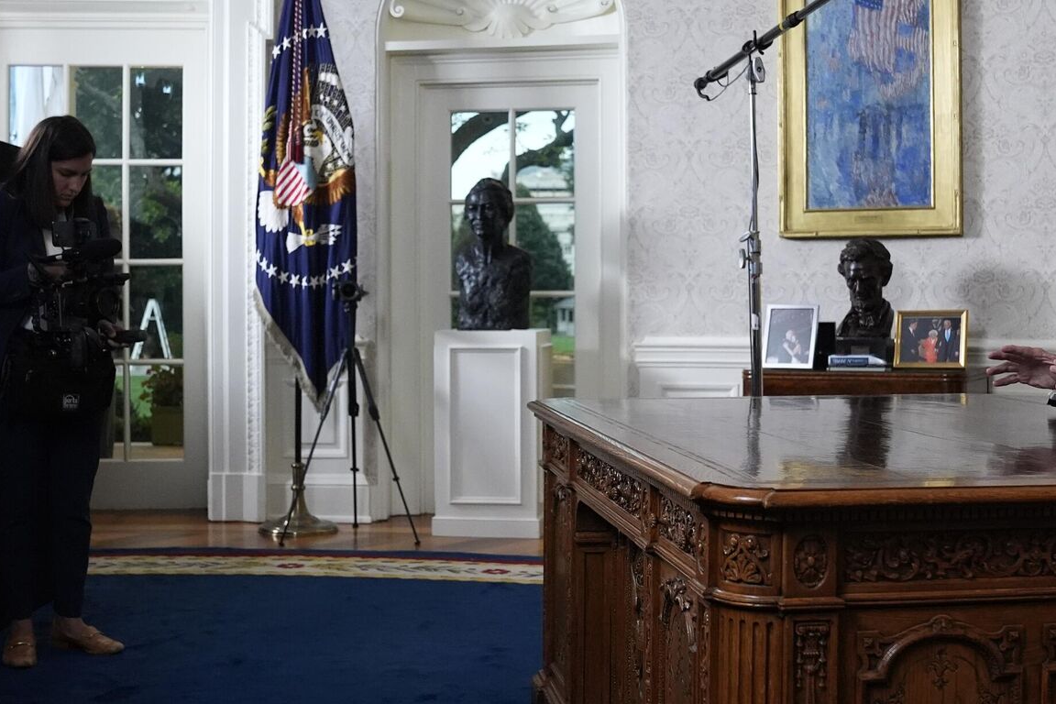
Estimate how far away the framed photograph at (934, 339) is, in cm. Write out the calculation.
Opposite edges: (893, 339), (967, 339)
Actual span ≈ 27.4 cm
Span in the image = 967 − 893 = 74 px
Focal length ≈ 1300 px
Depth = focal length × actual span / span in the image = 1300 × 27.4 / 74 = 481.4 cm
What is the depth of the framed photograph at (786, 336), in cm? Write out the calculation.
Opposite edges: (789, 304), (789, 369)
Actual span ≈ 24.7 cm
Span in the image = 369 − 304 = 65 px
Depth = focal length × actual span / span in the image = 1300 × 24.7 / 65 = 494.0 cm
